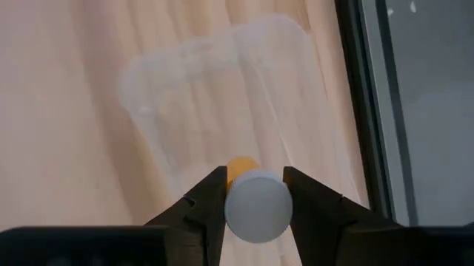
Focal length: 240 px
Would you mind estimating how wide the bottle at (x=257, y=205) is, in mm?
About 24 mm

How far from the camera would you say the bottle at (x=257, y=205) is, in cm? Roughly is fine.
About 9 cm

